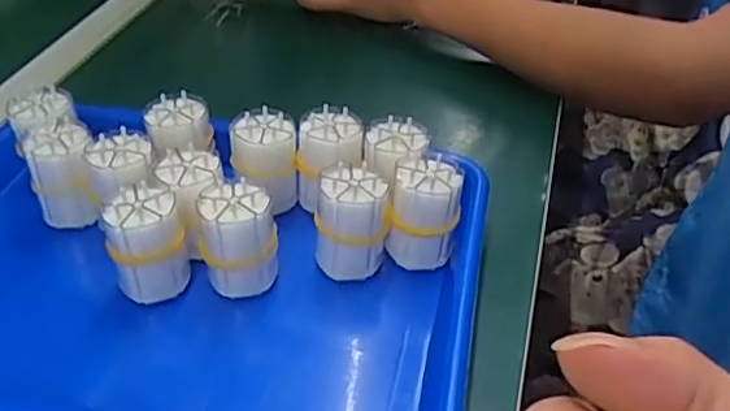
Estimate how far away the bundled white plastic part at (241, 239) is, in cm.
40.0
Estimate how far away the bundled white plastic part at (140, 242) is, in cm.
39.6
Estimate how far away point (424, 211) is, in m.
0.405
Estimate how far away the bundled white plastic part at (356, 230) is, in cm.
41.5
